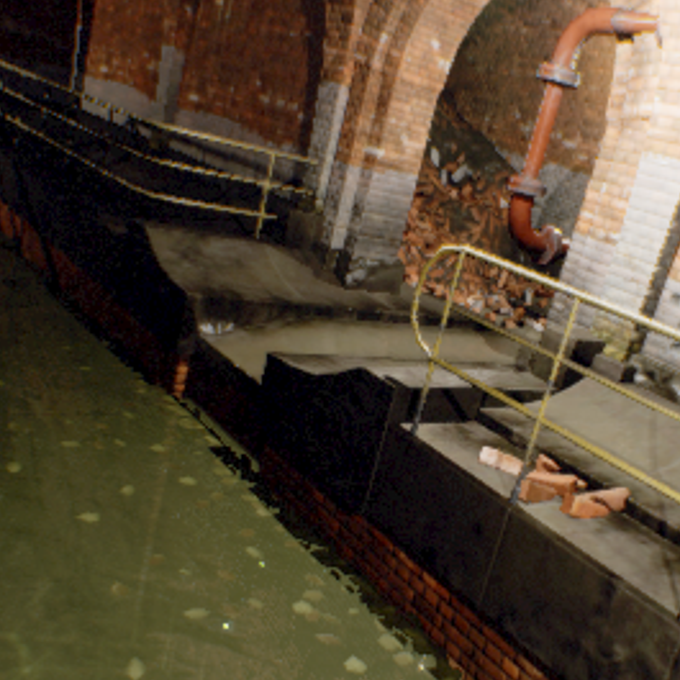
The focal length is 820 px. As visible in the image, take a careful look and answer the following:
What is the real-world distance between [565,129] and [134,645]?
10392 millimetres

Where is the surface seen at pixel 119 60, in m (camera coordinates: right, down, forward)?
(-4.01, -5.17, 16.51)

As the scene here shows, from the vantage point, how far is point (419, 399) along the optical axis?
5.76m

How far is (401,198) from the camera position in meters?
10.2

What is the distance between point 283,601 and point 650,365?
3610 millimetres

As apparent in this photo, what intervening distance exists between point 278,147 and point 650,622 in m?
9.01

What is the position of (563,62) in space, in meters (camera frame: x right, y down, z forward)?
(2.03, -2.44, 7.33)

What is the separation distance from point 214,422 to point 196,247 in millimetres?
2110

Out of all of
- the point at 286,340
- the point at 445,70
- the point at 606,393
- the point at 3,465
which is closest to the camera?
the point at 606,393

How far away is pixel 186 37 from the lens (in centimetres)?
1402

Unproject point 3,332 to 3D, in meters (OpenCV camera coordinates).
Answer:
(-5.27, -0.04, 13.92)

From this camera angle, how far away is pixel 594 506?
191 inches

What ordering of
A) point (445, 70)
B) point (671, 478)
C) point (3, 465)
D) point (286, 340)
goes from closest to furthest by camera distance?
point (671, 478), point (286, 340), point (445, 70), point (3, 465)

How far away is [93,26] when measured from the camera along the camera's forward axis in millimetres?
17688

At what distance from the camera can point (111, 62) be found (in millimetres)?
16831

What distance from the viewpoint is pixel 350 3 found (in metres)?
9.81

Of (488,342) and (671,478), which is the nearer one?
(671,478)

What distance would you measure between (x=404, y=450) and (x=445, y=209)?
8593mm

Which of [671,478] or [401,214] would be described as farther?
[401,214]

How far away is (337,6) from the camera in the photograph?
1003 centimetres

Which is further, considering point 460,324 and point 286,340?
point 460,324

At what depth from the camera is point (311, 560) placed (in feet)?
21.3

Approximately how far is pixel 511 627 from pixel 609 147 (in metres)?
4.40
